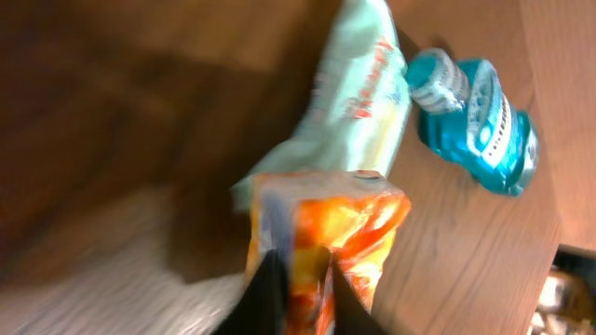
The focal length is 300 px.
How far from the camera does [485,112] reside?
0.685ft

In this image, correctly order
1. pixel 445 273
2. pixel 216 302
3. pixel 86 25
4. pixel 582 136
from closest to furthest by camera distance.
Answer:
pixel 86 25
pixel 216 302
pixel 445 273
pixel 582 136

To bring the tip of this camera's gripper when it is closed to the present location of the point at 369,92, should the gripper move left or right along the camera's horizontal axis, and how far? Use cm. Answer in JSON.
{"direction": "right", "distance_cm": 3.5}

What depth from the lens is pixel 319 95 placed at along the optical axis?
0.462 feet

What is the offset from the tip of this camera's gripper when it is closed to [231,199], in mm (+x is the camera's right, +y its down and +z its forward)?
(-29, -20, 43)

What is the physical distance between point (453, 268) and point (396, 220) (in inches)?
8.22

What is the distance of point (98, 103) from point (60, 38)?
0.076 ft

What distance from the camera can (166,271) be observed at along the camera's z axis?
12.2 centimetres

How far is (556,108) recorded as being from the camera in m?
0.37

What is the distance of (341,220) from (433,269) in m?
0.20

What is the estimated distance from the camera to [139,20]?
115 mm

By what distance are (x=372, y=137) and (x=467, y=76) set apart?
0.12 meters

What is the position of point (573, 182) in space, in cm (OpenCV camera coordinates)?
(38.6, 2.3, 41.5)

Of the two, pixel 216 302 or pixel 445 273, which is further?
pixel 445 273

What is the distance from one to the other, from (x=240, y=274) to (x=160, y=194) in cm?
5.3

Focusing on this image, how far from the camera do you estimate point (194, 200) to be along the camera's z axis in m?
0.13

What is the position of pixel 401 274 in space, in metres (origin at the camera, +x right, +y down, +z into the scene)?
(0.078, 0.079, 0.219)

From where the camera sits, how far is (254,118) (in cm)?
14.4

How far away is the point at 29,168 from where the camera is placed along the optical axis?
9.6 centimetres

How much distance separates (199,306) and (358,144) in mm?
100

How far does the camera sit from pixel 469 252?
282 mm

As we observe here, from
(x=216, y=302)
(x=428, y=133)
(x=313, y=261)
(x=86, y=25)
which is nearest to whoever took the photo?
(x=313, y=261)

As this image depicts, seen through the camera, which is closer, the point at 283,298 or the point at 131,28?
the point at 283,298

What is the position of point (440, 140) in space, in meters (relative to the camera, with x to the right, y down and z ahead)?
(0.104, -0.018, 0.217)

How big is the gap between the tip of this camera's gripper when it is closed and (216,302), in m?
0.06

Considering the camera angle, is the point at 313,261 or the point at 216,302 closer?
the point at 313,261

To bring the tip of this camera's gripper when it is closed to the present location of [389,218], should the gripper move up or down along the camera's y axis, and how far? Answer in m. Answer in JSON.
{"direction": "up", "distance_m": 0.018}
